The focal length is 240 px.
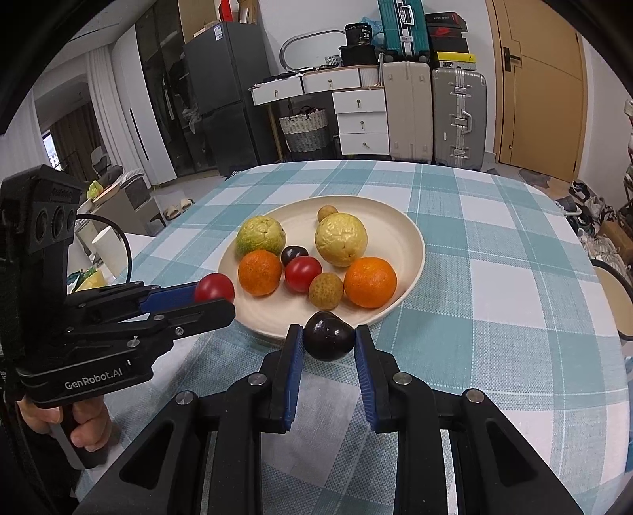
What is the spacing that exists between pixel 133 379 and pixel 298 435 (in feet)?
0.337

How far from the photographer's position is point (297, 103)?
68.11 inches

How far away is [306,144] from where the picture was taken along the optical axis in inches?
61.46

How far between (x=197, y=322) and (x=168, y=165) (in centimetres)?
306.6

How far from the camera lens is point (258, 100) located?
4.571ft

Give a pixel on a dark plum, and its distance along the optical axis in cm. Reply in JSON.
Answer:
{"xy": [328, 336], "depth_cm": 11.2}

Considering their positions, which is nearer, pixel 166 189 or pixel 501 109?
pixel 501 109

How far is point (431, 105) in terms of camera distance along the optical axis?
3.641 feet

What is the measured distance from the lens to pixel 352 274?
0.178m

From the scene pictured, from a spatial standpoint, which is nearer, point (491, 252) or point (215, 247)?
point (491, 252)

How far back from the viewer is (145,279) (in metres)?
0.279

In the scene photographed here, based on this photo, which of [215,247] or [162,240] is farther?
[162,240]

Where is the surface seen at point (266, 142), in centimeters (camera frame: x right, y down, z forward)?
(-52.0, -109.0, 175.9)

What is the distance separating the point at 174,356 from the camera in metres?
0.182

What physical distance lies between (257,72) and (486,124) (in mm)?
1737

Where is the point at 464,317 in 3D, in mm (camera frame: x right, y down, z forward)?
(108, 34, 170)

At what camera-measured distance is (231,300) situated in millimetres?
152

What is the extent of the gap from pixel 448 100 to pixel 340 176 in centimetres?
125.7
